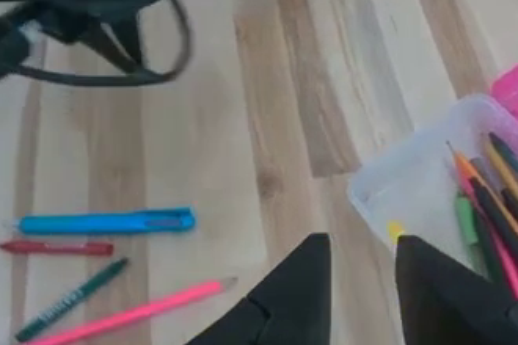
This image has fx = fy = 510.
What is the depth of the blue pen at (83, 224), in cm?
38.6
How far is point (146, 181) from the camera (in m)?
0.404
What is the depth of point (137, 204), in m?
0.395
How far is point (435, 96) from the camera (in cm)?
42.8
